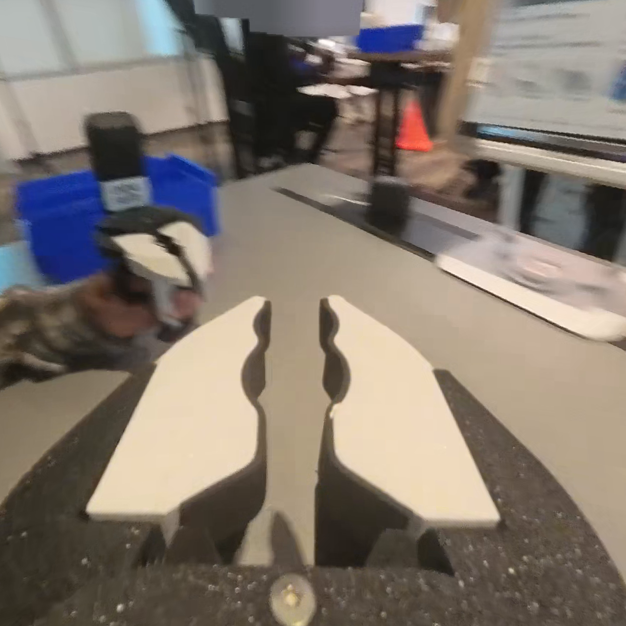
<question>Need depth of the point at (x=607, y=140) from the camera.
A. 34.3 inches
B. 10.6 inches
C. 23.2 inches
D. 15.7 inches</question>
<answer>D. 15.7 inches</answer>
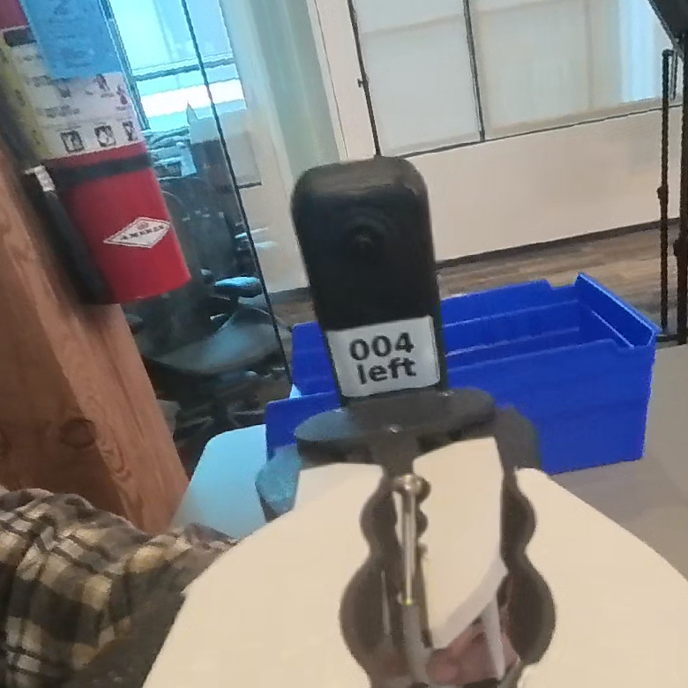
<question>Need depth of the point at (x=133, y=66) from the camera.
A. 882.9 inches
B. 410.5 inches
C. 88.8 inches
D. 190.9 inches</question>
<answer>D. 190.9 inches</answer>
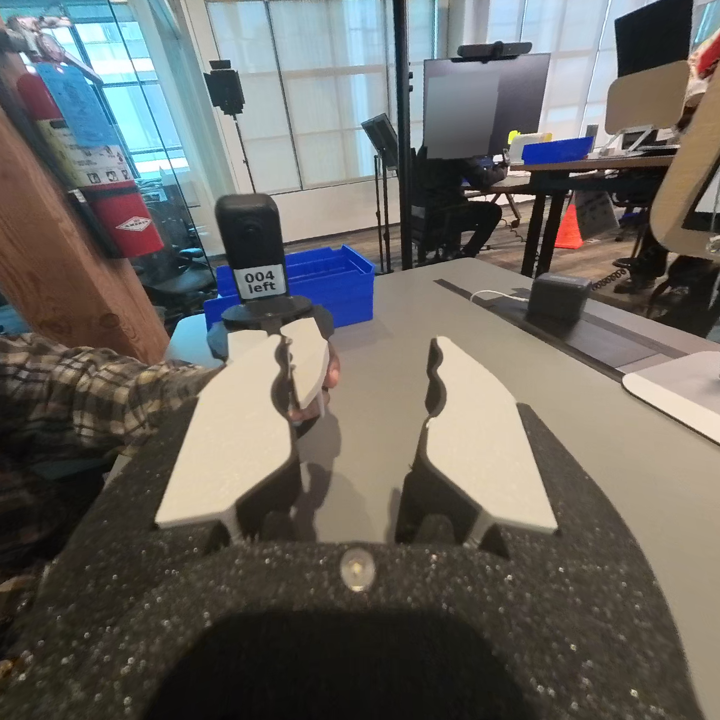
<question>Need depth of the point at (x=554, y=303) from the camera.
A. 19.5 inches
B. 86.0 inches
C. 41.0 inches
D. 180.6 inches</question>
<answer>A. 19.5 inches</answer>
